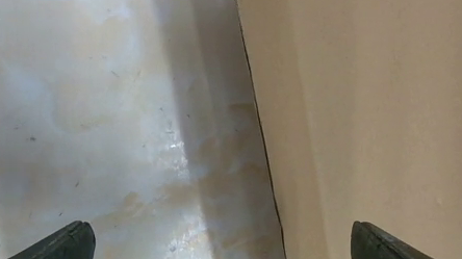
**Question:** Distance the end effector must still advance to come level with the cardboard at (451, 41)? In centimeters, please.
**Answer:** 13.6 cm.

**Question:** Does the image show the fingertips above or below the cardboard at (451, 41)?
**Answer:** Below.

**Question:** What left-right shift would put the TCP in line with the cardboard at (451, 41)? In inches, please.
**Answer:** 5.0 in to the right.

